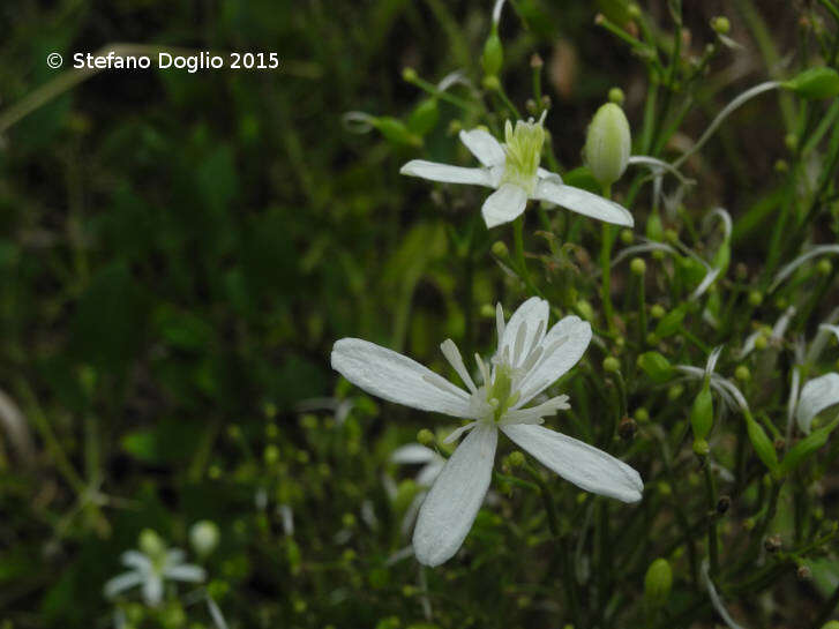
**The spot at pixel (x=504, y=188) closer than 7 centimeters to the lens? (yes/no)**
No

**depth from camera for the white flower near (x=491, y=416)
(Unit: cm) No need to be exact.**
11 centimeters

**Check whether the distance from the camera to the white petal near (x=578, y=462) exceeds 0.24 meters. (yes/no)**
No

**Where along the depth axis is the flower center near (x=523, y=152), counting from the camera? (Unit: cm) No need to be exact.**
12 centimeters

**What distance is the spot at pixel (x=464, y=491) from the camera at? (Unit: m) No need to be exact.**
0.11 meters

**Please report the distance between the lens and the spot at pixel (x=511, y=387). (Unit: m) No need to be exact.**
0.11 meters

